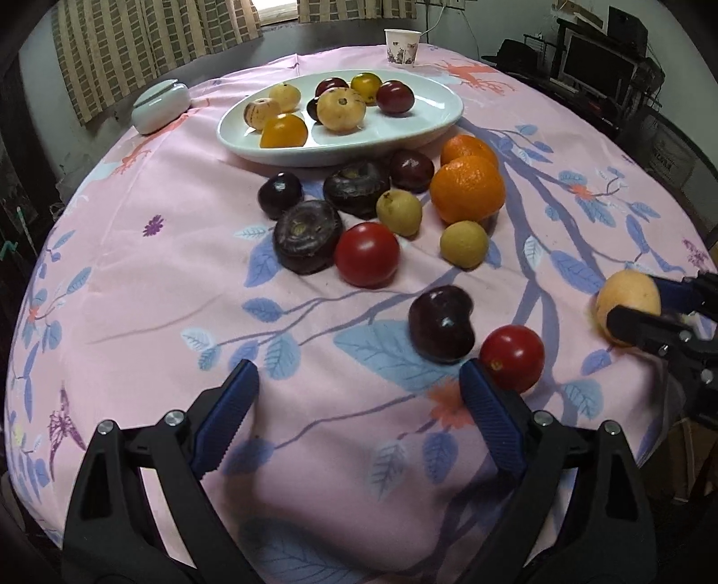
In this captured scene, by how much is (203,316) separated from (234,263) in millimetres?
39

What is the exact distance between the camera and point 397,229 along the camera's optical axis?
152 millimetres

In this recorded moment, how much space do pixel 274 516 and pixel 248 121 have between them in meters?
0.317

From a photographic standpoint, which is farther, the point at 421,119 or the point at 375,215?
the point at 421,119

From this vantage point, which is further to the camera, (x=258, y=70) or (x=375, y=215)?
(x=258, y=70)

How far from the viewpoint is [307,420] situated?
105 millimetres

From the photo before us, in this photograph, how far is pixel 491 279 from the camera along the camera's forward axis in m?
0.139

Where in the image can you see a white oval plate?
[431, 121]

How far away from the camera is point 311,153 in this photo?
0.563 ft

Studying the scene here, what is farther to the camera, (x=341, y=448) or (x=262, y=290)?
(x=262, y=290)

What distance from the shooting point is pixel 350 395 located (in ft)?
0.361

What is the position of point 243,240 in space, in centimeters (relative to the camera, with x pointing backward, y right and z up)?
(-17.0, -7.6, 3.0)

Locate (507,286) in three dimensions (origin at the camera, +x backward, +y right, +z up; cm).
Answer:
(-13.5, 8.1, -0.1)

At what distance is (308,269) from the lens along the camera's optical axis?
0.478ft

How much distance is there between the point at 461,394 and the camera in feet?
0.337

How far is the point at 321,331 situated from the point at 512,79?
575 millimetres

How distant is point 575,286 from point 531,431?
11.8 centimetres

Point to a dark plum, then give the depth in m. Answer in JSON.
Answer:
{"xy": [442, 324], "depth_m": 0.107}

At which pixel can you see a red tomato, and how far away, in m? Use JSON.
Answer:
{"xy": [512, 357], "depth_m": 0.092}

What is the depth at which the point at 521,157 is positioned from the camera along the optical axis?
0.213 metres
